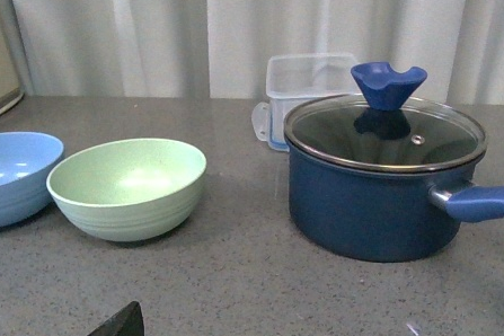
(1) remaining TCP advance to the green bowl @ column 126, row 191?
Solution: about 31.6 cm
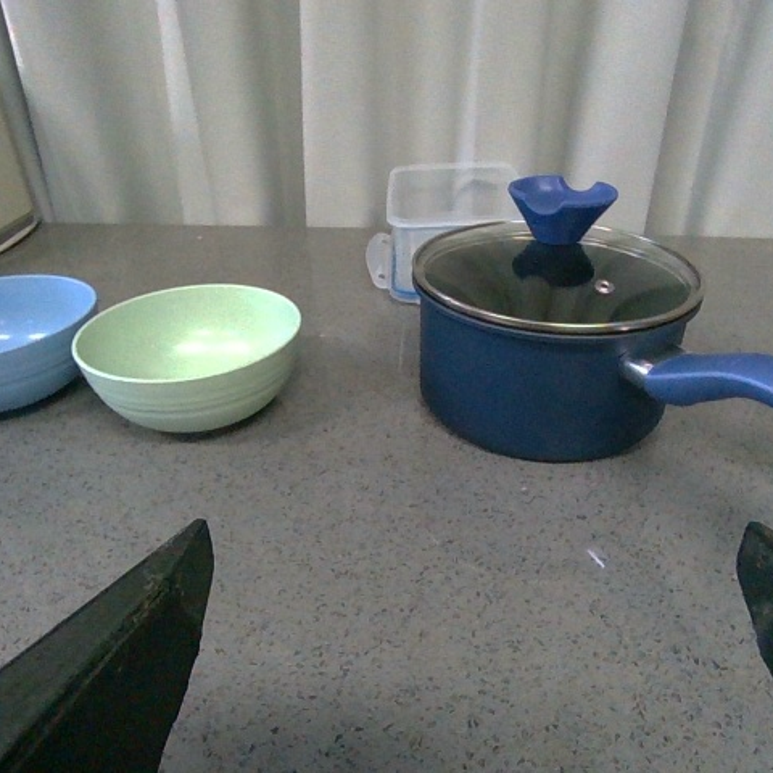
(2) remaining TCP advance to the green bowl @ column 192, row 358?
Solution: about 31.7 cm
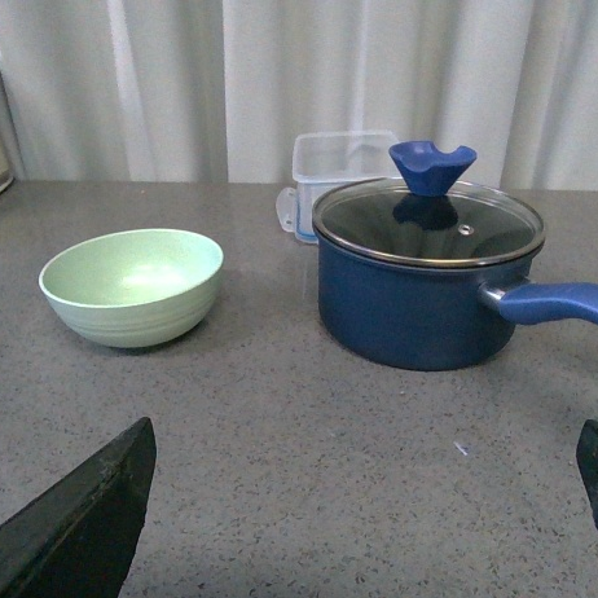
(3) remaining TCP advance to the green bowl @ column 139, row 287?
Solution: about 31.8 cm
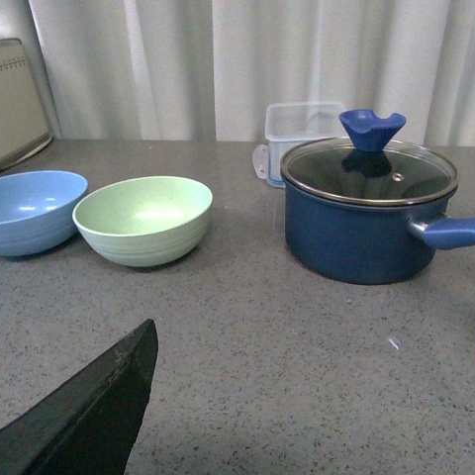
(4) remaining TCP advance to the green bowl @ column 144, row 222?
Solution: about 31.7 cm
